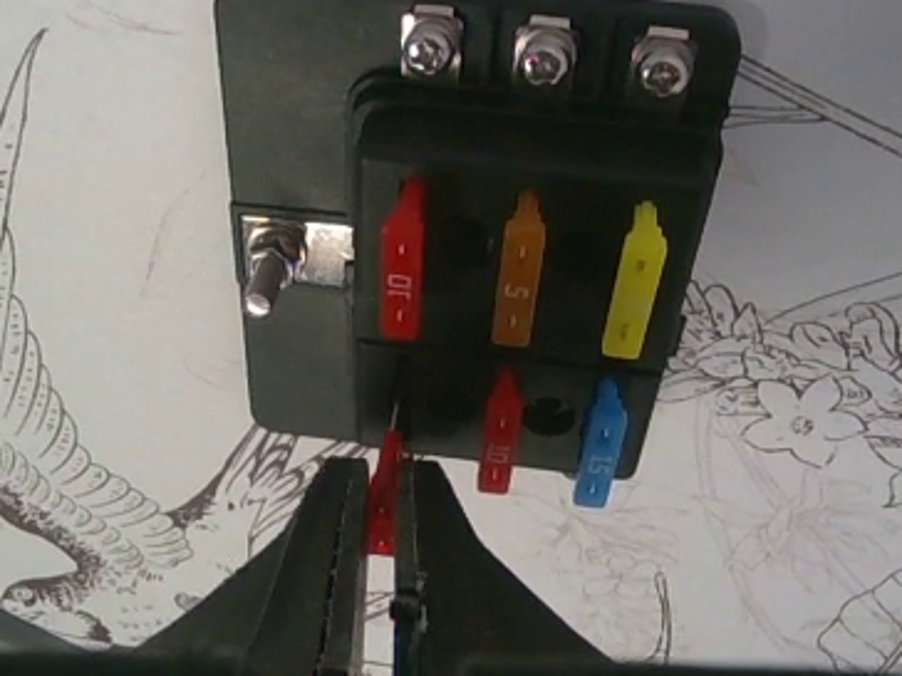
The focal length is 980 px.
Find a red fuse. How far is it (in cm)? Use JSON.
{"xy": [402, 229], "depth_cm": 12.2}
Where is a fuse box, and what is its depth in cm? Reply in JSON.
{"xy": [474, 172], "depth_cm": 12.5}
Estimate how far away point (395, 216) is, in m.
0.12
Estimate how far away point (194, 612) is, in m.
0.09
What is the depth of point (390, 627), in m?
0.08
